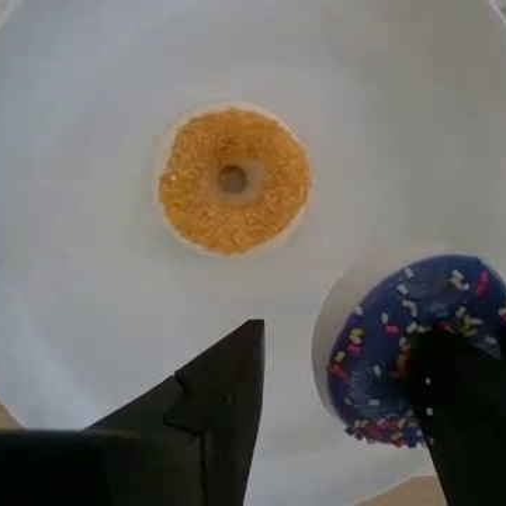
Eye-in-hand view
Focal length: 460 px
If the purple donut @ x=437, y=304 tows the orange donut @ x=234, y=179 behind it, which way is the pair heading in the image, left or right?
Right
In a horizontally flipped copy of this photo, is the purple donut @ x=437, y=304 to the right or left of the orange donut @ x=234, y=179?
Left
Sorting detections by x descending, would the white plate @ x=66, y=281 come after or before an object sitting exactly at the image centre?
After
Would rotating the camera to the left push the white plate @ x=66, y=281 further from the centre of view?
No
